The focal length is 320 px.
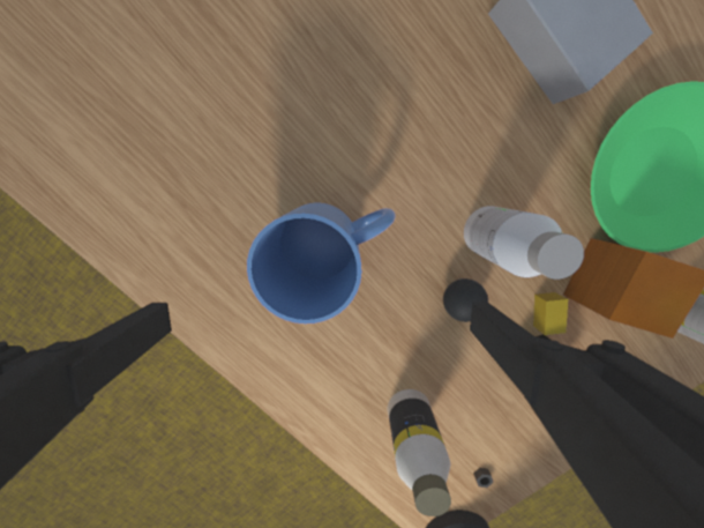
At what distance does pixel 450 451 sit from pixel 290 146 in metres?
0.390

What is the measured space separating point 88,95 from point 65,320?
3.502 feet

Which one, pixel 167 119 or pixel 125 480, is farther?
pixel 125 480

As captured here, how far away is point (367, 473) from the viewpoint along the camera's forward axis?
39.5 centimetres

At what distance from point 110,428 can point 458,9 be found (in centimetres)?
150.9

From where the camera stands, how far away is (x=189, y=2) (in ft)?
0.888

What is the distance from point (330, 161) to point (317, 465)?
4.016 ft

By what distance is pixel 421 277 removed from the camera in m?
0.333

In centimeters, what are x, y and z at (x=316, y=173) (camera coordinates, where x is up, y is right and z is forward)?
(8.5, -3.3, 30.6)

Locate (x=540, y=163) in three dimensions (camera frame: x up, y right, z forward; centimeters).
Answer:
(9.5, 17.9, 30.5)

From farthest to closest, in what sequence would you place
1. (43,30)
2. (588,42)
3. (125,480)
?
(125,480), (43,30), (588,42)

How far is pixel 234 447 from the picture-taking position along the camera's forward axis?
3.822ft

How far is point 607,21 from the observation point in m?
0.235

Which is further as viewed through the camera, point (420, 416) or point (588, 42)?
point (420, 416)

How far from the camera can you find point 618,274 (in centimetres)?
28.2

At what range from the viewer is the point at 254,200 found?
31.2 centimetres

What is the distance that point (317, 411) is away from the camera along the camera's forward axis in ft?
1.222
